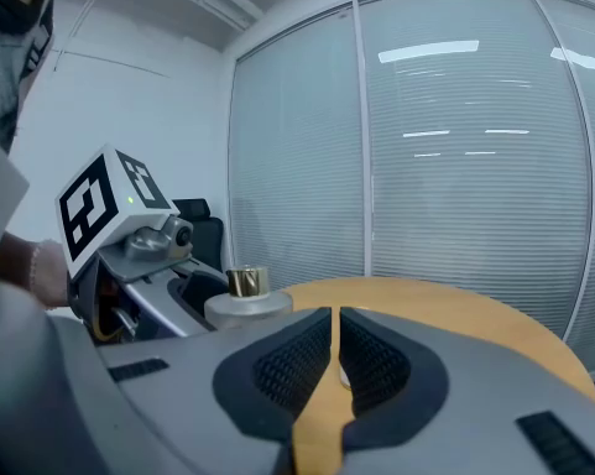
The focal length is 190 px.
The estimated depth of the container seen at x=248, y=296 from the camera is 0.134 m.
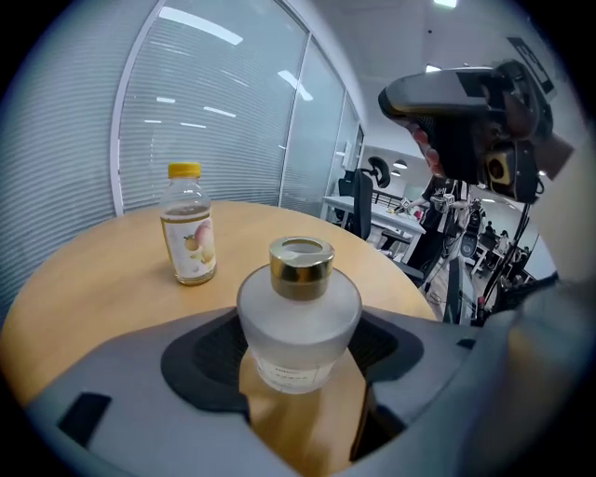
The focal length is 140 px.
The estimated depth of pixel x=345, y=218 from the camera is 2.151 m.
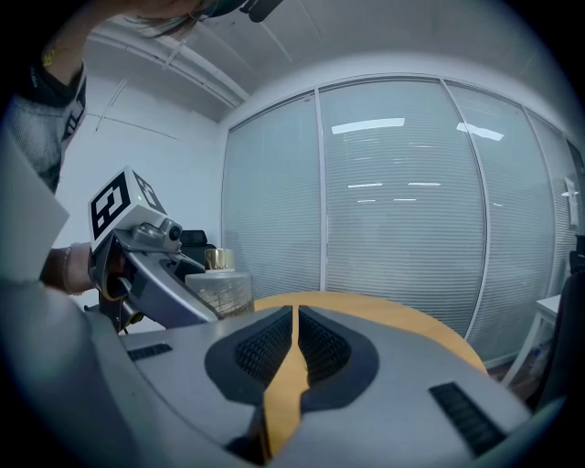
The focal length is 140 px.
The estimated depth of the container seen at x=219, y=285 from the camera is 0.099 m.
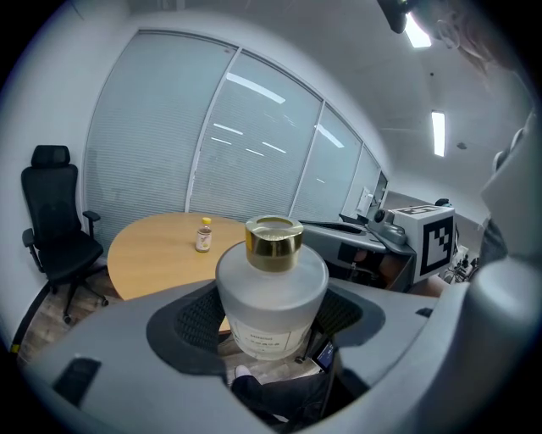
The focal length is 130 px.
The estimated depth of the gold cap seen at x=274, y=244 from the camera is 0.049 m.
